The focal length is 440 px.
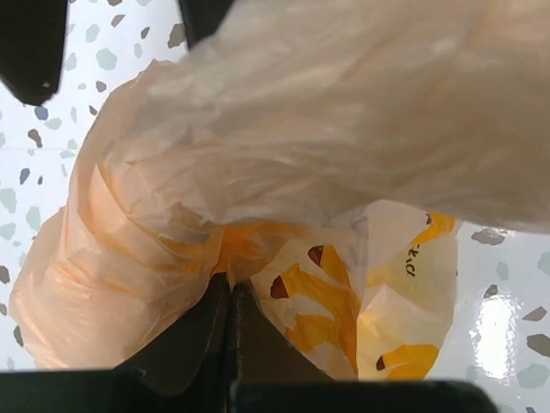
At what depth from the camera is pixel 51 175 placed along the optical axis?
366 millimetres

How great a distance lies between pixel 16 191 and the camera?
14.78 inches

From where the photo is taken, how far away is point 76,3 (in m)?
0.355

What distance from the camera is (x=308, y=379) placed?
0.240ft

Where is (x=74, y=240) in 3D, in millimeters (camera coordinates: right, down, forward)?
(-52, 9, 111)

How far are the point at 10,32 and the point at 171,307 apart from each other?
3.48 inches

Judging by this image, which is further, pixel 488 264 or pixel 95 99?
pixel 95 99

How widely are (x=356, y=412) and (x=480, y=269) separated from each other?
0.922ft

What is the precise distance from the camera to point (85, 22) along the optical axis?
1.160 ft

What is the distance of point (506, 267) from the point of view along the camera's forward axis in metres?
0.279

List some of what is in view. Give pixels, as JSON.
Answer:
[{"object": "gathered plastic bag", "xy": [362, 94]}]

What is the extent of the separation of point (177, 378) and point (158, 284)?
0.041m

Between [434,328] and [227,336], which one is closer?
[227,336]

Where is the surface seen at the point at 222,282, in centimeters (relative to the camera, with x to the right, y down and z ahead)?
(-1.5, 2.2, 12.7)

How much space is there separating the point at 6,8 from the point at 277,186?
0.089 m

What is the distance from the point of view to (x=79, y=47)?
35.6cm

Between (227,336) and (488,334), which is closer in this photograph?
(227,336)

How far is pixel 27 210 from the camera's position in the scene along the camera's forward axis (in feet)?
1.224
